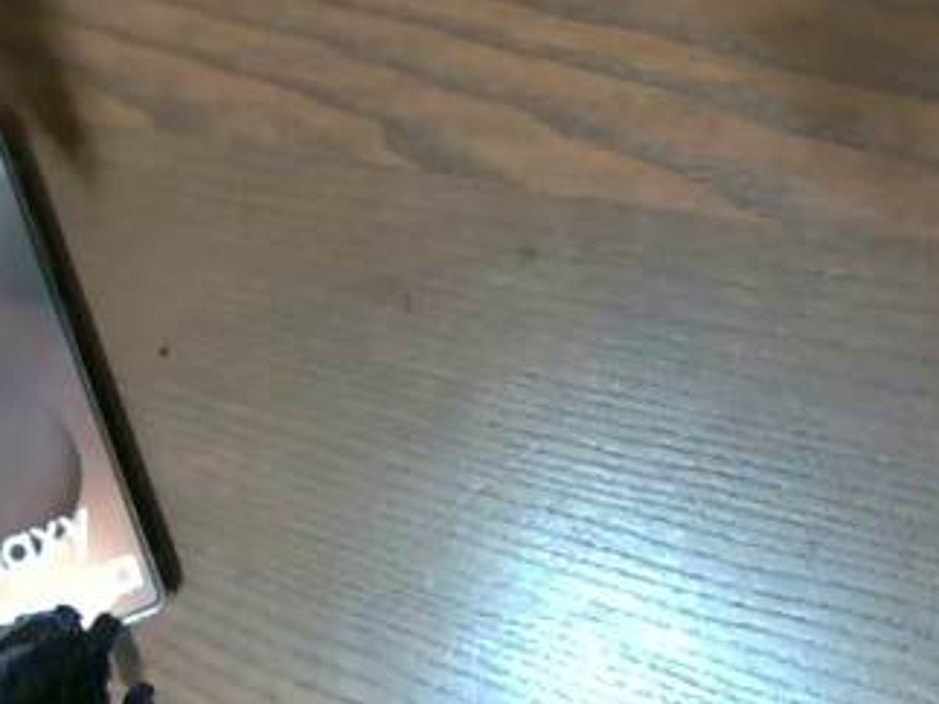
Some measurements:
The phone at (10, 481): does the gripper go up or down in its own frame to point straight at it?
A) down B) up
A)

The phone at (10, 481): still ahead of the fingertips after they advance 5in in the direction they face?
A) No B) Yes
B)

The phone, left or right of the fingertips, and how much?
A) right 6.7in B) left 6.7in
B)

